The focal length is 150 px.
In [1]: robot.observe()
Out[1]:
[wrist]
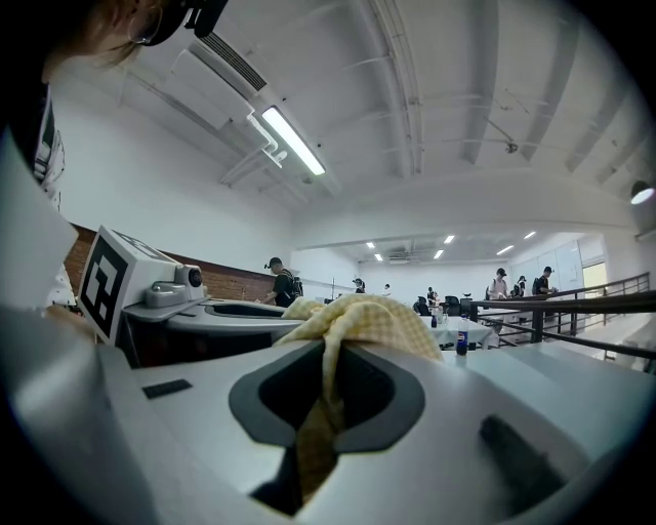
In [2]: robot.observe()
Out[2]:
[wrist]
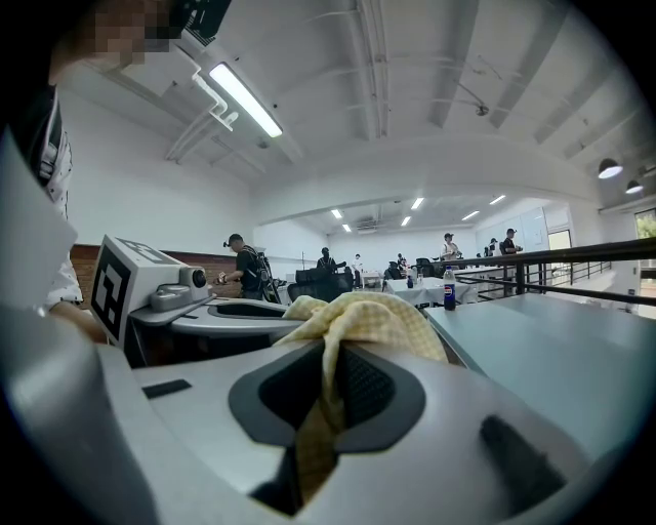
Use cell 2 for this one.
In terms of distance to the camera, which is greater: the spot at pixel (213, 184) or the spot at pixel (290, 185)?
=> The spot at pixel (290, 185).
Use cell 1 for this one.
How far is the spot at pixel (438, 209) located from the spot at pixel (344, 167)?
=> Approx. 6.2 ft.
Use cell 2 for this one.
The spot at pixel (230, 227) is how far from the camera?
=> Approx. 8.4 ft.
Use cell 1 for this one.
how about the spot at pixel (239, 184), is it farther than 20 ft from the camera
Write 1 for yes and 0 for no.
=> 0
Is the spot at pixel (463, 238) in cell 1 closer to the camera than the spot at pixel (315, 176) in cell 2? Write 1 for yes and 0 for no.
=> 0
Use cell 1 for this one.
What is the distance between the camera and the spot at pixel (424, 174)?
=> Approx. 8.1 ft.
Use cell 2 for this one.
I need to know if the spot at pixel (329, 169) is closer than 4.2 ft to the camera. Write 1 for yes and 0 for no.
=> 0
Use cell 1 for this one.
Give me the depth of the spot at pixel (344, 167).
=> Approx. 8.6 ft.
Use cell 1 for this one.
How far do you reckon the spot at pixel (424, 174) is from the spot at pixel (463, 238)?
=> Approx. 11.6 ft.
